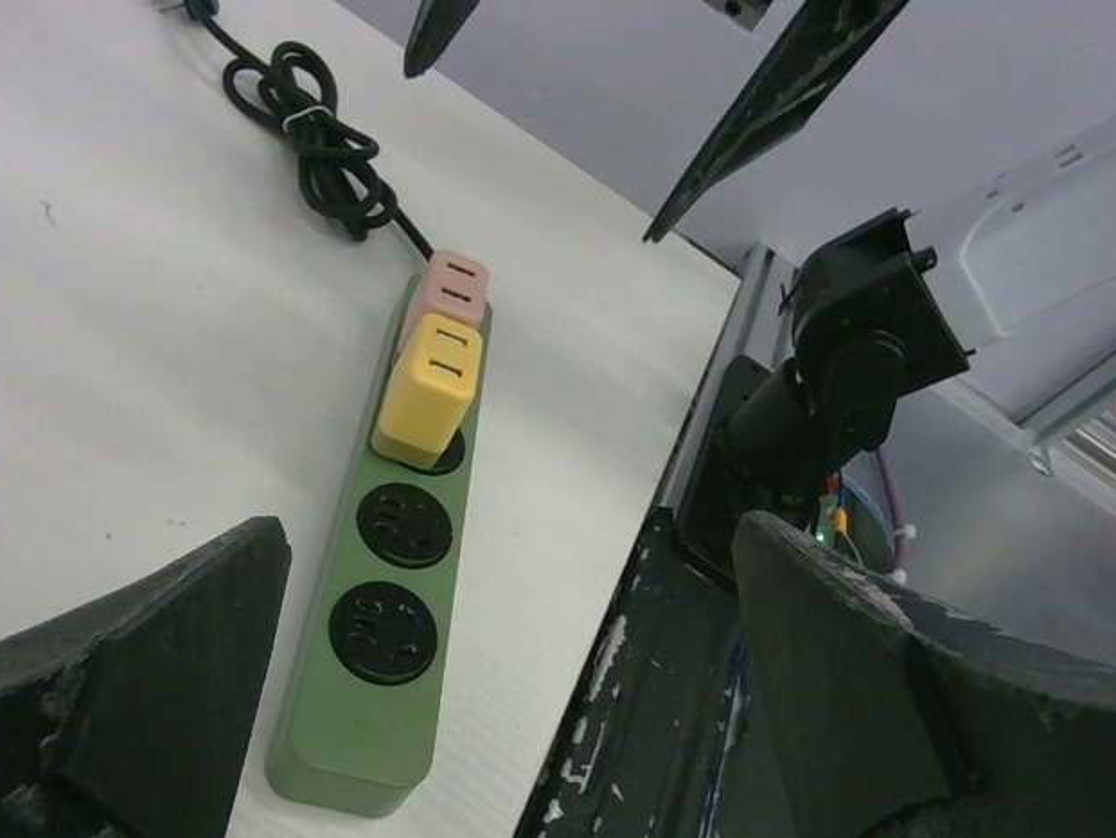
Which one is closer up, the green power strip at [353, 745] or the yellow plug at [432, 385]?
Pretty sure it's the green power strip.
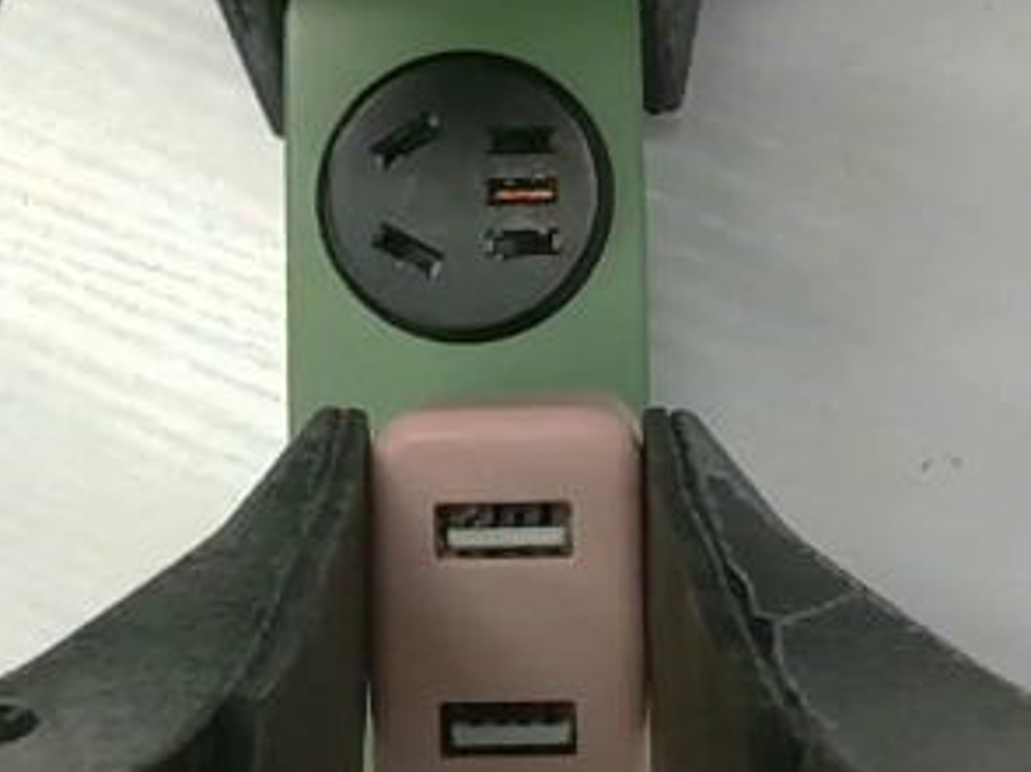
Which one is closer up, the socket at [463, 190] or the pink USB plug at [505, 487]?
Pretty sure it's the pink USB plug.
